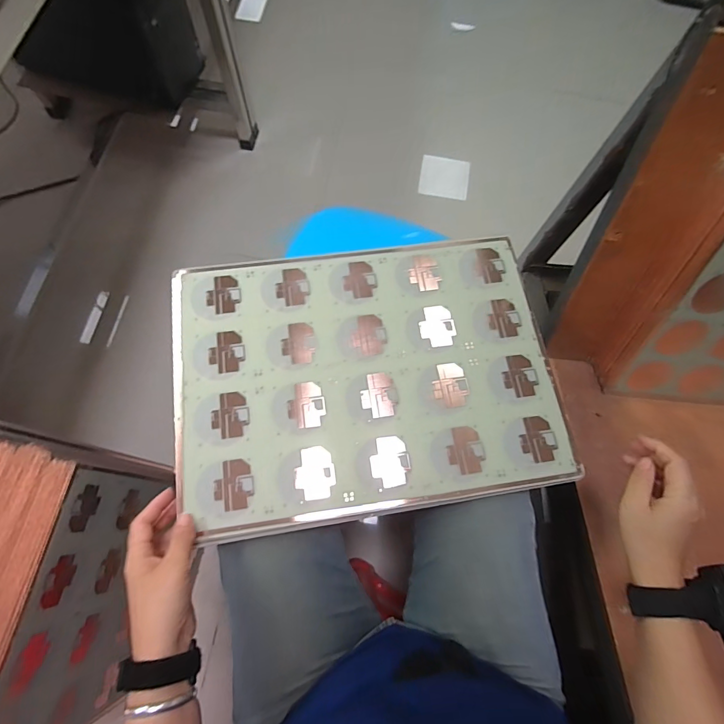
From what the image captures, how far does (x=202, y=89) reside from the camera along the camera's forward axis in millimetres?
1080

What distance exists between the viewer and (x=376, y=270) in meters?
0.53

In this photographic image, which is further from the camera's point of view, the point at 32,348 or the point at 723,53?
the point at 32,348

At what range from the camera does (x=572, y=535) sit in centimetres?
63.6

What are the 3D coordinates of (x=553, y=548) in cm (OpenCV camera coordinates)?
(32.1, 31.5, 64.5)

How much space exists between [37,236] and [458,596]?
1.42 metres

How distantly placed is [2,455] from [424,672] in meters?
0.51

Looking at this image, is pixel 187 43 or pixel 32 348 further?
pixel 187 43

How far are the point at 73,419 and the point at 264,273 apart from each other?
2.356ft

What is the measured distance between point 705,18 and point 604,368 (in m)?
0.44

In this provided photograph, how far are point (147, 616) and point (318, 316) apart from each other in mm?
354

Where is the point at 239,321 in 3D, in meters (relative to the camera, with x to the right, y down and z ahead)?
(-0.152, -0.048, 0.499)

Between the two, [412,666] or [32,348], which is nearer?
[412,666]

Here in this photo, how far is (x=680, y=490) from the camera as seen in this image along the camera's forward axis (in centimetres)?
36.2

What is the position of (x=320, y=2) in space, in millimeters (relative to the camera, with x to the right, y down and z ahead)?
(-168, -1460, 1734)

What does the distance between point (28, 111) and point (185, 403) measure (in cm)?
117.3

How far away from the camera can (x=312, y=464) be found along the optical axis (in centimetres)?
44.2

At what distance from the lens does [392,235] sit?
582mm

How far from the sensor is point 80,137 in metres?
1.25

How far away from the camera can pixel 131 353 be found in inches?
40.58

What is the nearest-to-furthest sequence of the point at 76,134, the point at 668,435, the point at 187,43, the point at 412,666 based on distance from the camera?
the point at 412,666
the point at 668,435
the point at 187,43
the point at 76,134

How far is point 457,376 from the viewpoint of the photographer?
0.48m

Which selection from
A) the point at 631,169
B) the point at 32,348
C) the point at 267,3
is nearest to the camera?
the point at 631,169
